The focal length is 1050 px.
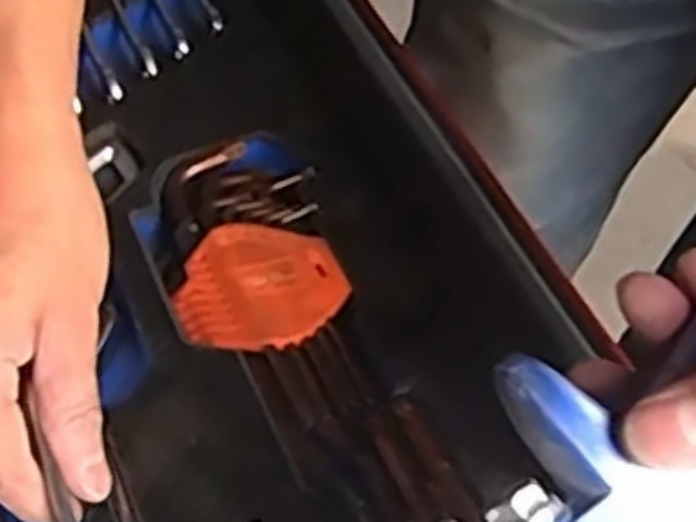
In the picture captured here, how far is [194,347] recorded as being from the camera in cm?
39.5

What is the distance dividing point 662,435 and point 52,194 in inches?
7.07

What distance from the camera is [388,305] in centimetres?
42.0

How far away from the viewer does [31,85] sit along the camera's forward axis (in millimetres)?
310

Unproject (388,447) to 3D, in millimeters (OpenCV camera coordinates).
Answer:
(13, 67, 385)

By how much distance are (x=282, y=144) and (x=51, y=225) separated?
169 mm

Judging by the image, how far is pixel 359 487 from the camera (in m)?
0.370

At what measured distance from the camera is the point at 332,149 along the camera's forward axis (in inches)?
18.27

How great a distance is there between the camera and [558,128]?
605mm

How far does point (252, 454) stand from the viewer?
0.368 m

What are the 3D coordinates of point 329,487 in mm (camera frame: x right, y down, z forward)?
(-7, 79, 368)

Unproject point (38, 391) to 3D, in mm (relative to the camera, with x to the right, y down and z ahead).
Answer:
(-97, 41, 317)

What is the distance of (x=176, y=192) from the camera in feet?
1.465

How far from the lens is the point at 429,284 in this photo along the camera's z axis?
0.422 metres

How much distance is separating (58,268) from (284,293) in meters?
0.118

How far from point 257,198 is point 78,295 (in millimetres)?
146
